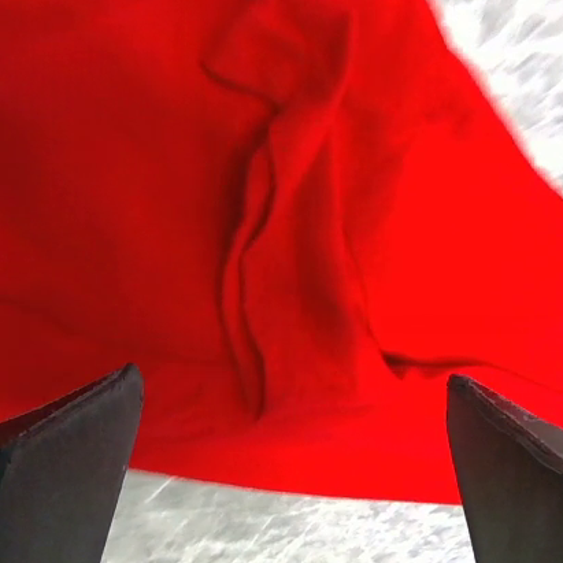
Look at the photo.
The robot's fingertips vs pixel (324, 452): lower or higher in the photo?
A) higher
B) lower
A)
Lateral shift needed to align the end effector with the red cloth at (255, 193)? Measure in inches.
0.6 in left.
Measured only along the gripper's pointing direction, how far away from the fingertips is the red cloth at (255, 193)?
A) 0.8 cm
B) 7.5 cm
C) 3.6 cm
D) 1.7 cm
B)
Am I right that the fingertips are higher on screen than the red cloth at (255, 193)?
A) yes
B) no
B)
